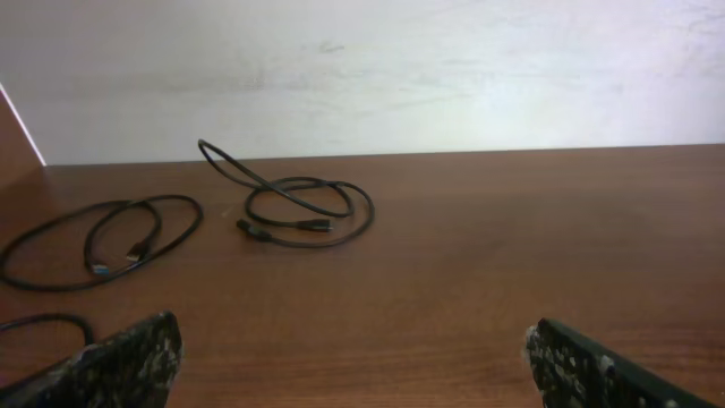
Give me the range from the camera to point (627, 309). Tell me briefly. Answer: The camera sees point (627, 309) at a depth of 0.316 m.
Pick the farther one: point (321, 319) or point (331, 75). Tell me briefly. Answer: Comparing point (331, 75) and point (321, 319), the more distant object is point (331, 75).
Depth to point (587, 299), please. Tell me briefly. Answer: In camera coordinates, point (587, 299) has a depth of 0.329 m.
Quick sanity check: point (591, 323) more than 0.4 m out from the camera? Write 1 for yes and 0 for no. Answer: 0
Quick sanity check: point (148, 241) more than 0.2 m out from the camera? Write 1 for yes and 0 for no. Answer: 1
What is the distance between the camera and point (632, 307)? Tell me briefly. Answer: From where the picture was taken, point (632, 307) is about 0.319 m away.
